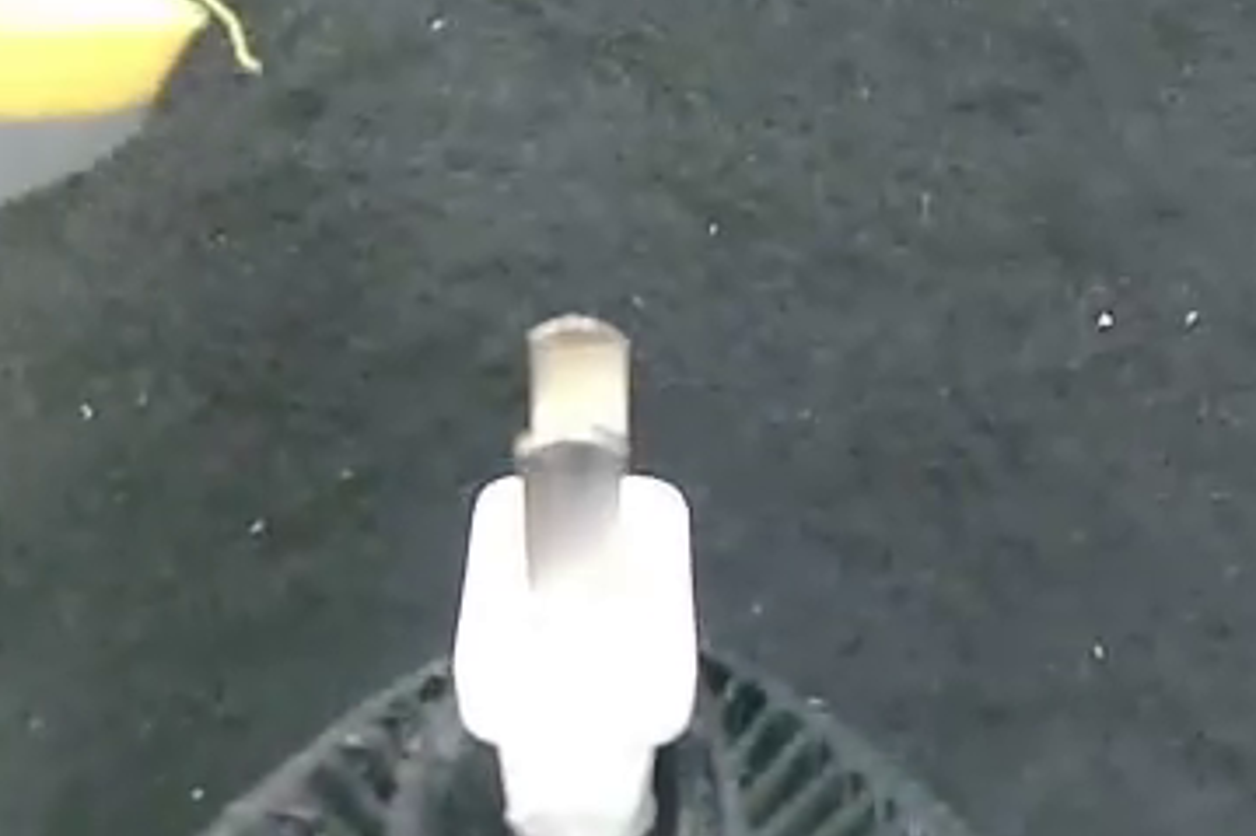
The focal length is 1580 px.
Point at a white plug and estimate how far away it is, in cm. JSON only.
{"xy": [575, 638], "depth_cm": 11.5}
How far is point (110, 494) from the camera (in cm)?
18.3
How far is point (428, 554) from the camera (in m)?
0.188
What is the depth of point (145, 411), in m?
0.186
